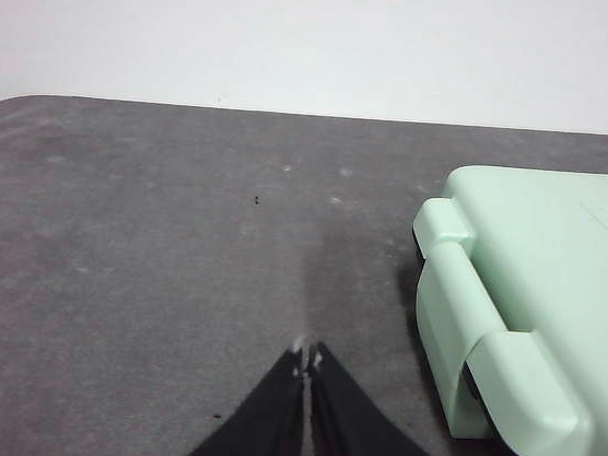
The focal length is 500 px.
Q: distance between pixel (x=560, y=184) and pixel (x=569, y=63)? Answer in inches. I get 17.8 in.
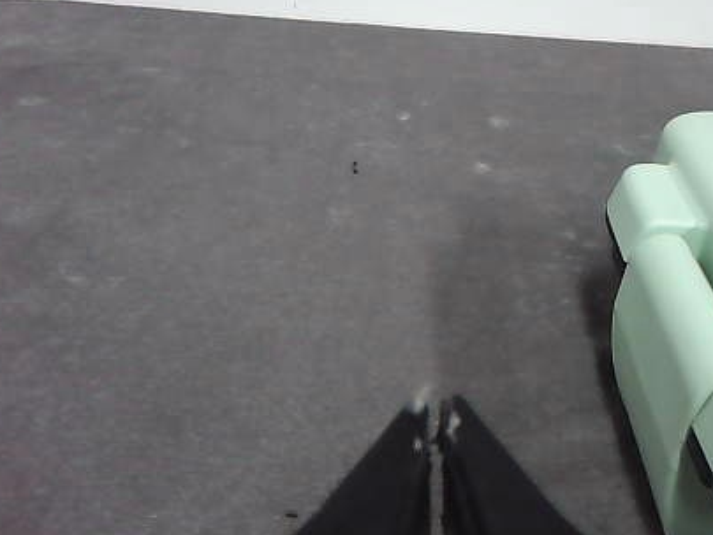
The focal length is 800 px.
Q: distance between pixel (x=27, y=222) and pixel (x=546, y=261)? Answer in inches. I get 9.9 in.
